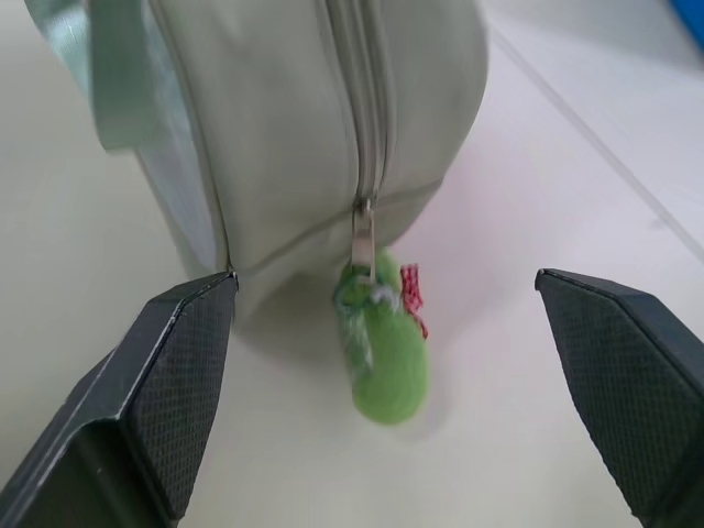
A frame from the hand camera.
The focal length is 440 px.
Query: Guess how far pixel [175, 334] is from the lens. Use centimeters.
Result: 7 centimeters
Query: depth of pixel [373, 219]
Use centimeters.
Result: 14 centimeters
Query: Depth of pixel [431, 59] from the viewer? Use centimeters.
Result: 12 centimeters
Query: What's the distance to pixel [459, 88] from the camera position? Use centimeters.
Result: 13 centimeters
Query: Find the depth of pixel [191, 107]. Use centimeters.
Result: 10 centimeters
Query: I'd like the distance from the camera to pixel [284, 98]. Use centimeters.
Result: 11 centimeters
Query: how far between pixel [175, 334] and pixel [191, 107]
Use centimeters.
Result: 6 centimeters
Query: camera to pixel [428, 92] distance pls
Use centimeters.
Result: 13 centimeters
